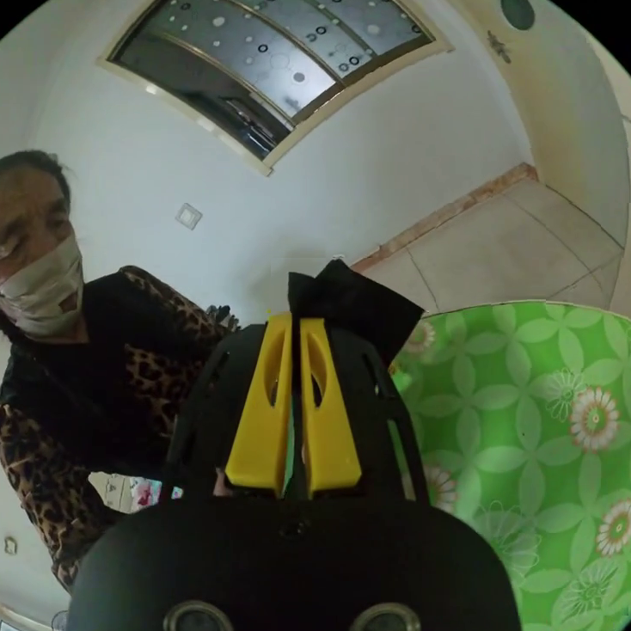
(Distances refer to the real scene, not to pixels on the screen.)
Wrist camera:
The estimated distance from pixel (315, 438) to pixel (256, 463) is 1.9 cm.
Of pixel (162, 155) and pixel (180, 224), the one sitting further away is pixel (180, 224).
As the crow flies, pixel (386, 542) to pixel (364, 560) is 0.7 cm.
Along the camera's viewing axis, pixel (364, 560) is 3.2 cm out.
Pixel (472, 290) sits 125.1 cm from the camera.
